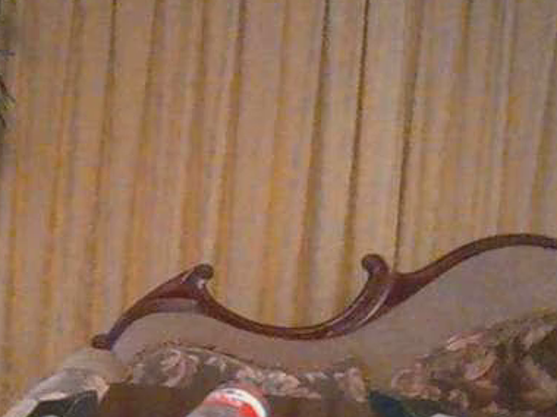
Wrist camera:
how far is the surface at column 82, row 183 from the surface at column 403, row 214 in real life
(in cm)

135 centimeters

Checking: how far is the surface at column 233, row 44 from my camera right now? (in cm)

243 centimeters

How far from the surface at column 233, row 44 is the surface at column 100, row 50? (in cm)

55 centimeters

I want to know how far the surface at column 532, row 125 is from the camera. (in cm)

259 centimeters

